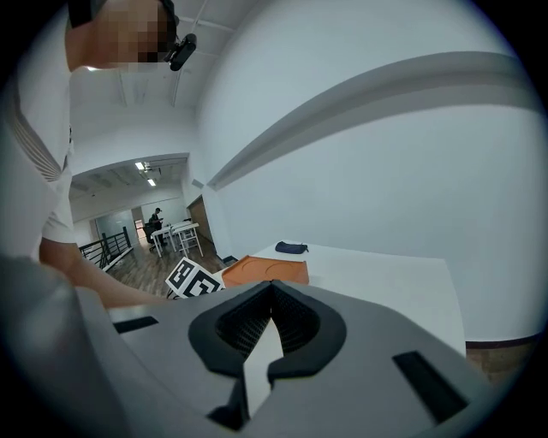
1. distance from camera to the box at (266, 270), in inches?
15.6 inches
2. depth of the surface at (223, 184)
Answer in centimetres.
188.8 centimetres
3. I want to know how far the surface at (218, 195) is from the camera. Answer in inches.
85.5 inches
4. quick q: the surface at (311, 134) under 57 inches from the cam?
yes
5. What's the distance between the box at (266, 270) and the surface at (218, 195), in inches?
81.8 inches
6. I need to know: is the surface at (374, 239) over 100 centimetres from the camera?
no
